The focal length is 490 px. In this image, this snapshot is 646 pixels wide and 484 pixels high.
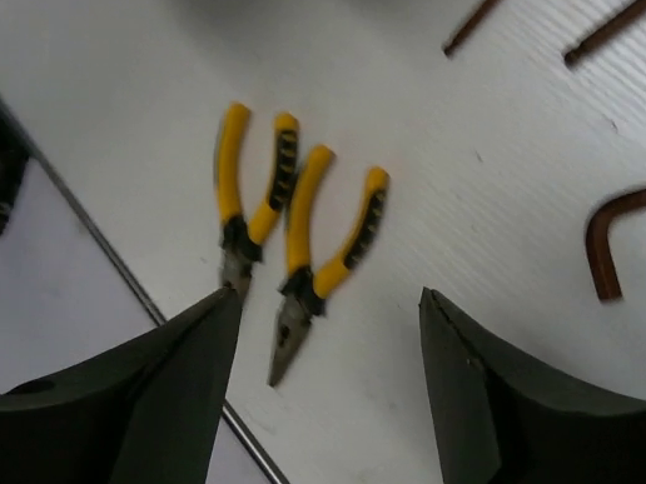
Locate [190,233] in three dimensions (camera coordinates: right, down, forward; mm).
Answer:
(-97, -6, 368)

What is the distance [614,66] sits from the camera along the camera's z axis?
0.679 ft

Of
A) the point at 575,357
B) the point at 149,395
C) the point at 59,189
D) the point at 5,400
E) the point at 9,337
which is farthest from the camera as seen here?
the point at 9,337

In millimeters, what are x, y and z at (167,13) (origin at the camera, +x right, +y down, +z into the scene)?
(-113, -166, 361)

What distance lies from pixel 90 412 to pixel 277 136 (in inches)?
9.78

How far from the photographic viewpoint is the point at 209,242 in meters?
0.358

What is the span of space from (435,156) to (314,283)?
0.102m

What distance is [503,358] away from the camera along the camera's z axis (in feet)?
0.298

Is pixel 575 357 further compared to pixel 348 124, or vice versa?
pixel 348 124

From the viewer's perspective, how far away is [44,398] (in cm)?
6.8

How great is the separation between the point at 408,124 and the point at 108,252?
289 mm

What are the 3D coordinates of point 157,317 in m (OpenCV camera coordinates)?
(-0.132, 0.060, 0.398)

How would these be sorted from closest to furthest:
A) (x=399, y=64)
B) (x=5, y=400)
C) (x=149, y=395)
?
1. (x=5, y=400)
2. (x=149, y=395)
3. (x=399, y=64)

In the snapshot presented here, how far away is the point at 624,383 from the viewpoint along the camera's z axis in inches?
8.49

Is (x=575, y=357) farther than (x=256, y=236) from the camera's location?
No

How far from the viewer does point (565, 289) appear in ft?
0.743

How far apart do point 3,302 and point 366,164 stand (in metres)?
0.462

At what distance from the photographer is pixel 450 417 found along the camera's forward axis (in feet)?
0.365

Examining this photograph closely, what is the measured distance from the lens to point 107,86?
40.9cm

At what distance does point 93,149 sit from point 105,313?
0.141m

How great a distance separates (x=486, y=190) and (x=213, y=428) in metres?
0.176

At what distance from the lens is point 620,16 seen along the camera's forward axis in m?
0.203

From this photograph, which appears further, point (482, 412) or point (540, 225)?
point (540, 225)
